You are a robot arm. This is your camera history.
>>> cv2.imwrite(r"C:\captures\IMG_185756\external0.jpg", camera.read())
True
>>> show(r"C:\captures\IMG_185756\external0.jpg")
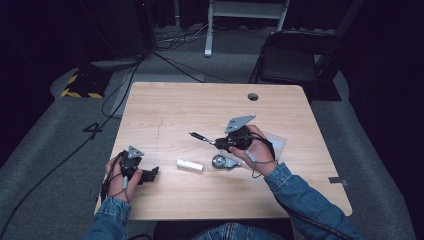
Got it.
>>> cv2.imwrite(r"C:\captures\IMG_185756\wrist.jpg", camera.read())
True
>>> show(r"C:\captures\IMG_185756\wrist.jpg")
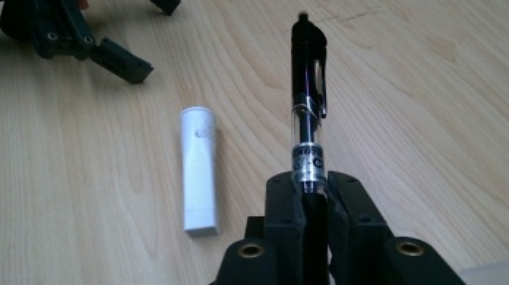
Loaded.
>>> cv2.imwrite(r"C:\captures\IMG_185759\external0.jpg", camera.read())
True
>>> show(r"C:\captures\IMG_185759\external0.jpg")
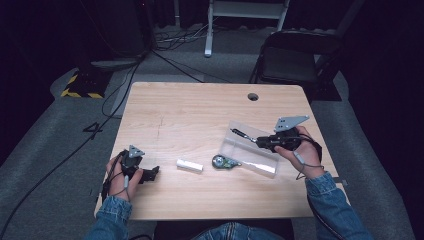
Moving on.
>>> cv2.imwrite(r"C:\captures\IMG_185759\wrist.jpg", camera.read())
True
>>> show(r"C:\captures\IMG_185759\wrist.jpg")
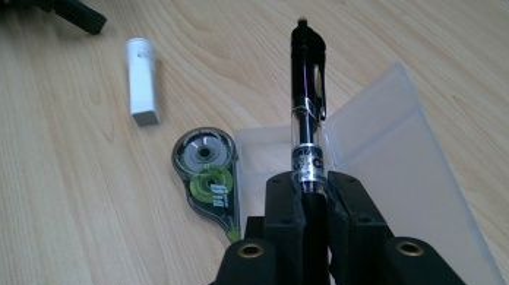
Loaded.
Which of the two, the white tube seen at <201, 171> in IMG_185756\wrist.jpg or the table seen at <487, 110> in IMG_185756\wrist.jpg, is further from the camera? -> the table
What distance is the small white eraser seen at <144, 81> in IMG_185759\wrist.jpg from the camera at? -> Estimated at 27.2 cm.
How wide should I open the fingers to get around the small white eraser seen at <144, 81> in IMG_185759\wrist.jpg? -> roughly 2.2 cm
